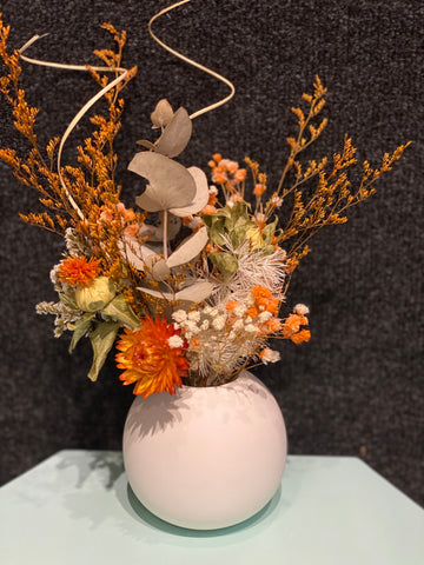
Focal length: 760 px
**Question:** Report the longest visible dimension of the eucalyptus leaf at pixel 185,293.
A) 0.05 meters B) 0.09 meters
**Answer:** A) 0.05 meters

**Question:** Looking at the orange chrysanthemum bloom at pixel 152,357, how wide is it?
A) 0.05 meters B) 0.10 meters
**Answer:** A) 0.05 meters

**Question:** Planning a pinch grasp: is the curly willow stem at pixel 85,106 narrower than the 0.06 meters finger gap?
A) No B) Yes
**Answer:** A) No

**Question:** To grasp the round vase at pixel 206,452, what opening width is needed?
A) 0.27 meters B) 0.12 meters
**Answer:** B) 0.12 meters

